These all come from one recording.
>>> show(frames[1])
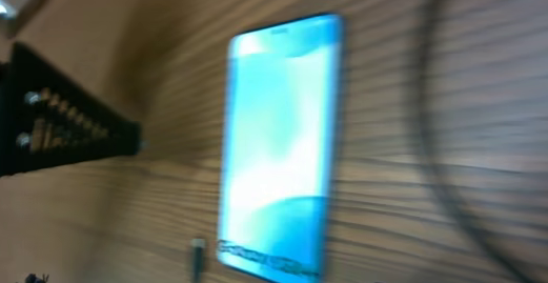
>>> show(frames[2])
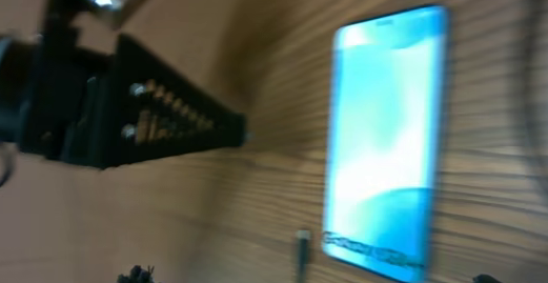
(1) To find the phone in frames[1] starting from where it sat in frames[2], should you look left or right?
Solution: Left.
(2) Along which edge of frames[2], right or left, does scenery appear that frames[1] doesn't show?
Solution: Left.
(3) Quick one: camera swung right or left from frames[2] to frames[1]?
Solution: Right.
